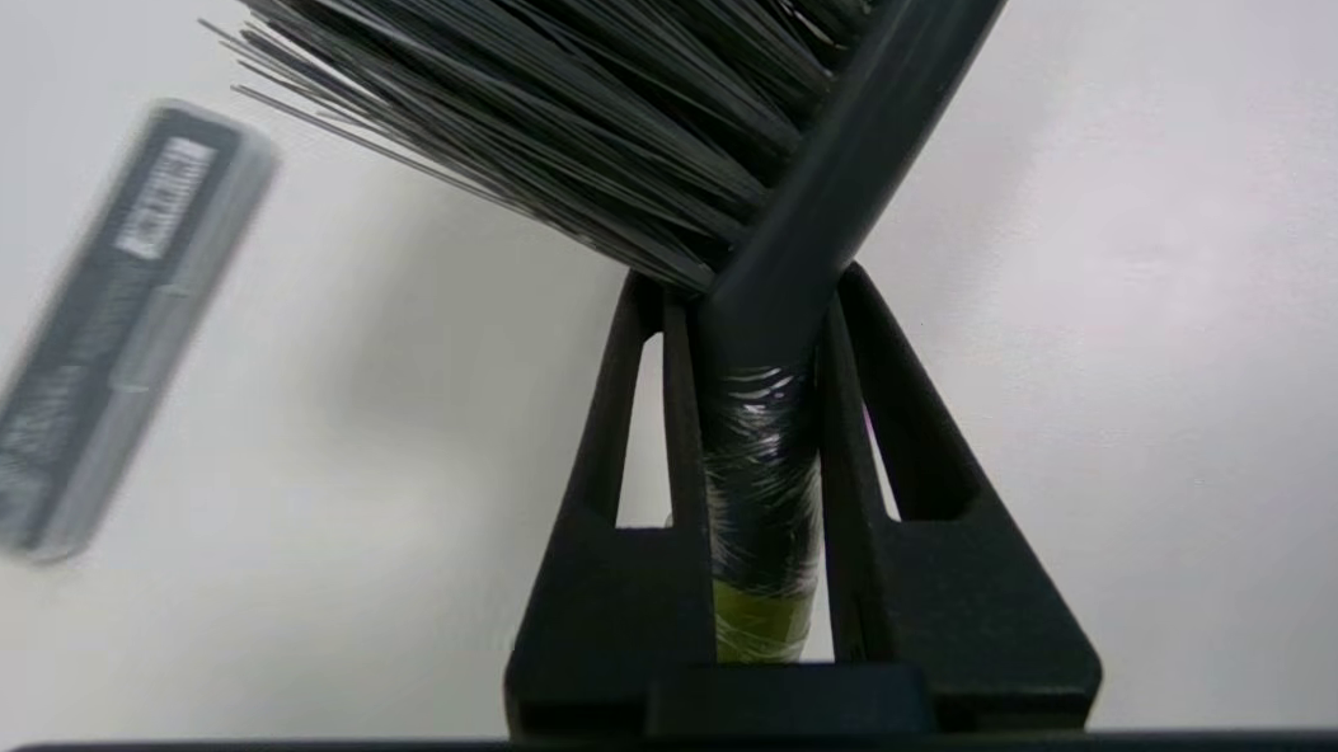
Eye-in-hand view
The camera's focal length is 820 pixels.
Question: What is the longest measurement of the grey rectangular case at (106, 320)? No need to be exact.
Answer: 13 centimeters.

Question: how far away is the grey rectangular case at (106, 320) from the camera in this shot
No need to be exact.
Answer: 23 centimeters.

